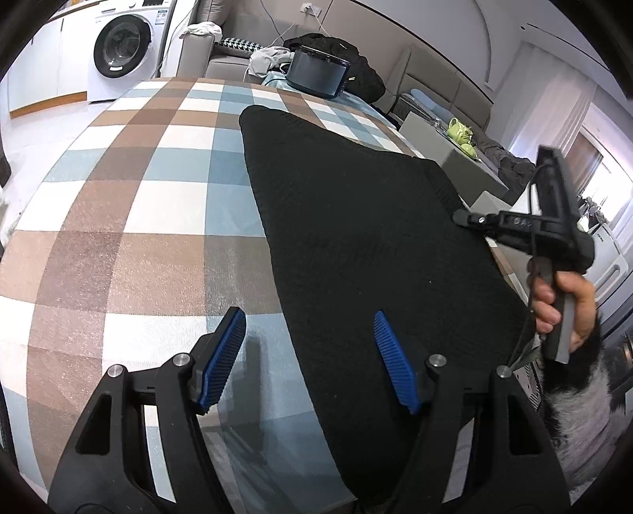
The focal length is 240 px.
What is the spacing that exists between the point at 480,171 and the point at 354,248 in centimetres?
96.1

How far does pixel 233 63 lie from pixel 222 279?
1.77 meters

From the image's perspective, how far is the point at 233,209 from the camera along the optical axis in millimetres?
220

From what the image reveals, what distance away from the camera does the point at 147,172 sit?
21.1cm

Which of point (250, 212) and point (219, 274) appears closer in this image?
point (219, 274)

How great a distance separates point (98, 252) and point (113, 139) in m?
0.20

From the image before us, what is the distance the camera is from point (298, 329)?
0.510 feet

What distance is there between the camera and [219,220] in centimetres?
20.6

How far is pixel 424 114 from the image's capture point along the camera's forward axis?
2.02 m

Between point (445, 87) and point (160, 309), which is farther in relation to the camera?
point (445, 87)

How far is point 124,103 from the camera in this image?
0.982ft

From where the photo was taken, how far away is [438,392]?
5.8 cm

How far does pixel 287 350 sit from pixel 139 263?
12.4cm

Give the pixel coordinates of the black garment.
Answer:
(368, 245)

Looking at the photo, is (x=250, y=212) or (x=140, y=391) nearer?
(x=140, y=391)

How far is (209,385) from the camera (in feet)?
0.22

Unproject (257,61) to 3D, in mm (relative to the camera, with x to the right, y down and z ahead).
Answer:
(-340, -1258, 1273)

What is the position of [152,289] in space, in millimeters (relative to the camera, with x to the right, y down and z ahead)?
(-107, 28, 143)
